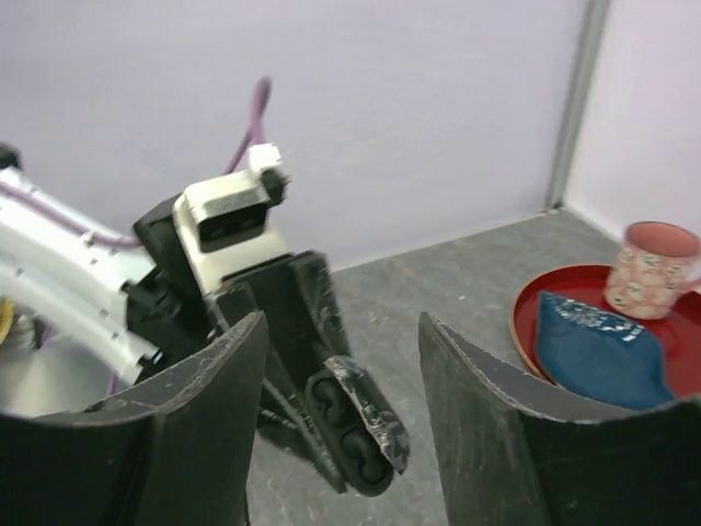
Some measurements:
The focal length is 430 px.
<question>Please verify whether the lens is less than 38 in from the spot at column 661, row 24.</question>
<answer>yes</answer>
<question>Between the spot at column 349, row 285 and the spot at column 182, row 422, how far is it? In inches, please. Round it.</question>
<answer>~26 in</answer>
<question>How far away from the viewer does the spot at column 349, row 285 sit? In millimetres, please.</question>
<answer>~744 mm</answer>
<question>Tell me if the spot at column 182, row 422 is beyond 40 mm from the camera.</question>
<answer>yes</answer>
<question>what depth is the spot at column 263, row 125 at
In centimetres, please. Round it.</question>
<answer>~67 cm</answer>
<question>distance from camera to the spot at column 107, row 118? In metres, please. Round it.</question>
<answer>~0.60 m</answer>
